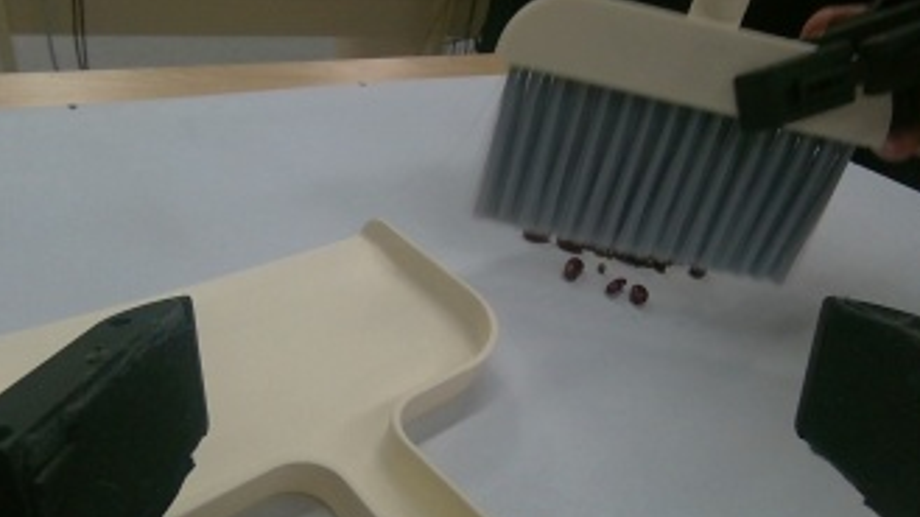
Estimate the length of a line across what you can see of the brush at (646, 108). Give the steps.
Actual span ≈ 15.0 cm
Endpoints: (506, 86), (867, 144)
Apparent span = √((867 − 506)² + (144 − 86)²) = 366 px
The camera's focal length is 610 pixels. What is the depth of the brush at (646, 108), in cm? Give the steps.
Distance = focal length × actual span / apparent span = 610 × 15.0 / 366 = 25.0 cm
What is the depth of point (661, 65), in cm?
23.5
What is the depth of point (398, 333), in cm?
24.6
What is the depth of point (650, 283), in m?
0.323
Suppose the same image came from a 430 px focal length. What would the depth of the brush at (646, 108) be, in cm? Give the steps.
Distance = focal length × actual span / apparent span = 430 × 15.0 / 366 = 17.6 cm
